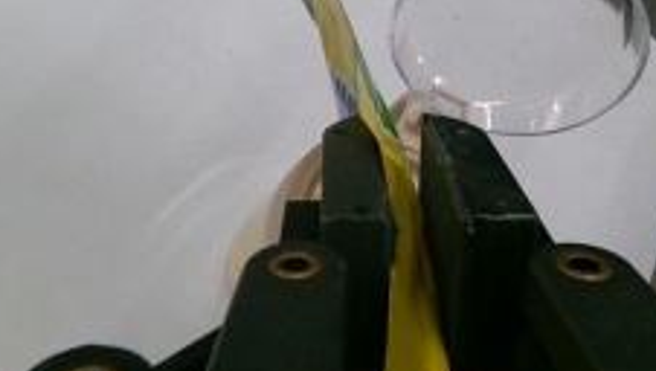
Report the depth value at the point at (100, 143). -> 29.2 centimeters
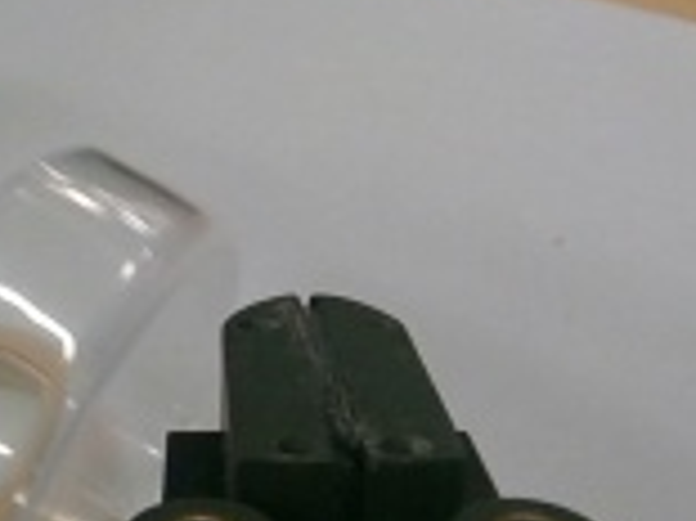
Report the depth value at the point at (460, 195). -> 35.8 centimeters
